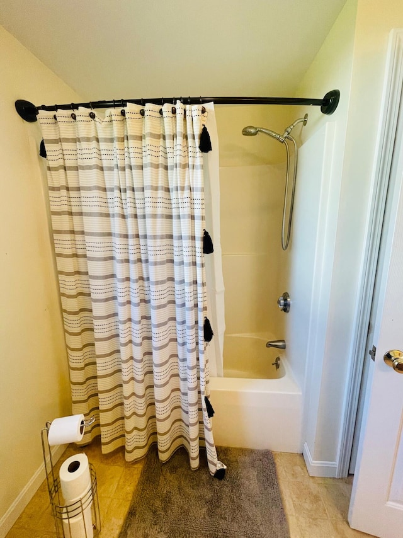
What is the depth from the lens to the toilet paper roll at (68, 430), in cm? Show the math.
Edges: (48, 430), (84, 430)
True span across the view ≈ 15.6 cm
Apparent span = 84 - 48 = 36 px
Focal length ≈ 230 px
Depth = focal length · true span / apparent span = 230 · 15.6 / 36 = 99.7 cm
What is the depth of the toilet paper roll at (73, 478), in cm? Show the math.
Edges: (72, 456), (78, 500)
True span across the view ≈ 19.1 cm
Apparent span = √((78 - 72)² + (500 - 456)²) = 44 px
Depth = focal length · true span / apparent span = 230 · 19.1 / 44 = 99.8 cm
